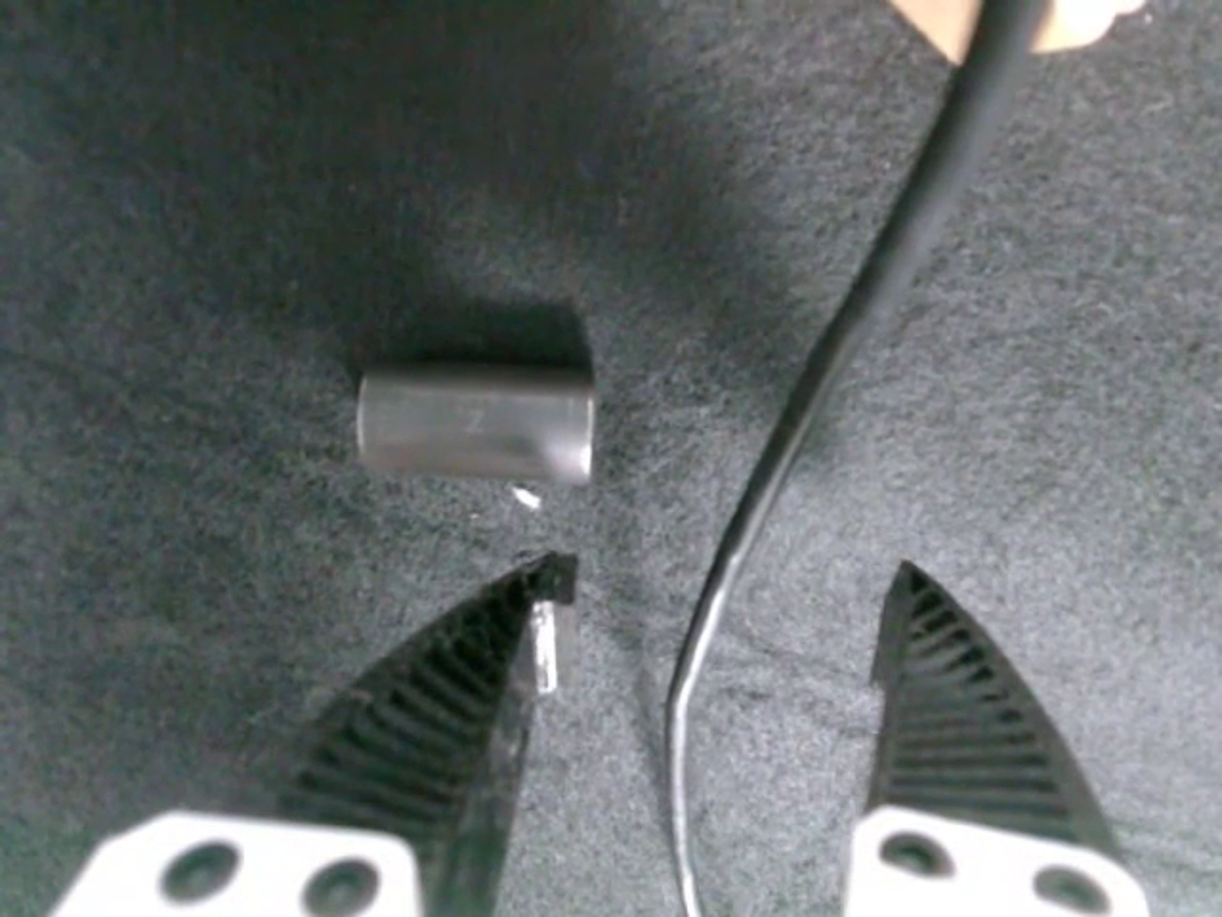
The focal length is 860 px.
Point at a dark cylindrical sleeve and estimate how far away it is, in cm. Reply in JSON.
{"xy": [474, 426], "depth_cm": 15.4}
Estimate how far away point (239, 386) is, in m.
0.162
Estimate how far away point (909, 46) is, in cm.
14.2
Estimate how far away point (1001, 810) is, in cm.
8.3
